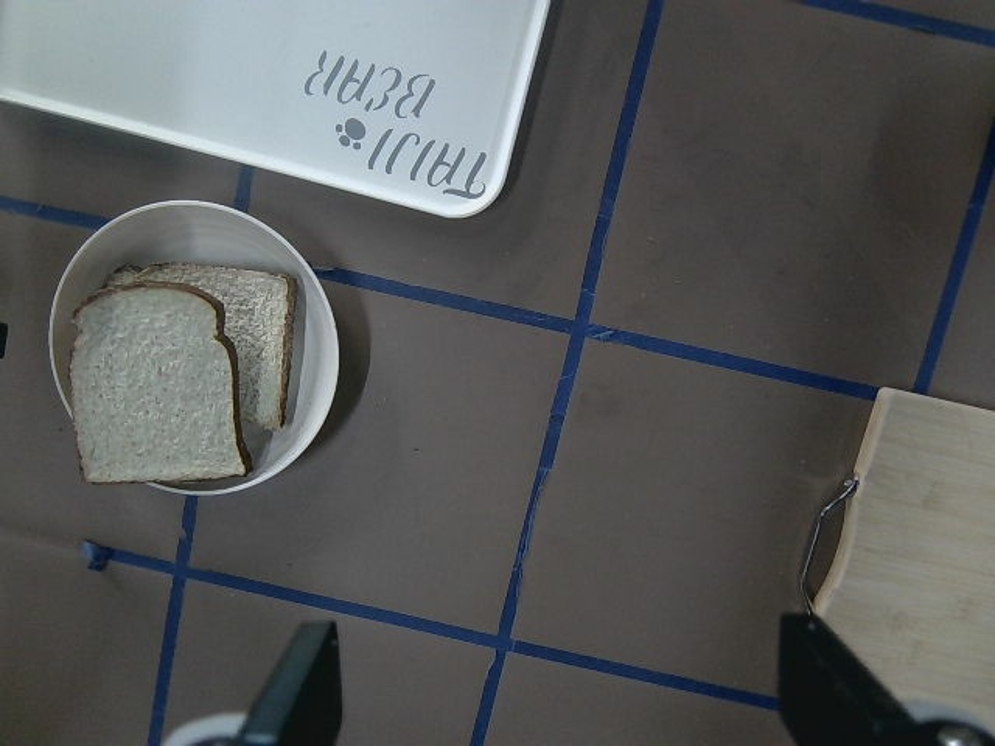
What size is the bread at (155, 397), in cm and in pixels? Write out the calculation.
True size ≈ 13.3 cm
Edge pixels: (140, 283), (167, 480)
Apparent size = √((167 − 140)² + (480 − 283)²) = 199 px
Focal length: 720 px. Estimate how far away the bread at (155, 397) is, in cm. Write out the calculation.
Distance = focal length × true size ÷ apparent size = 720 × 13.3 ÷ 199 = 48.1 cm
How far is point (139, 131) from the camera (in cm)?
48.0
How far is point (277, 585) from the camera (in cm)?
53.3
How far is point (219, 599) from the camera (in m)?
0.537
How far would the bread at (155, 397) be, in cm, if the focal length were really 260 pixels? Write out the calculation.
Distance = focal length × true size ÷ apparent size = 260 × 13.3 ÷ 199 = 17.4 cm
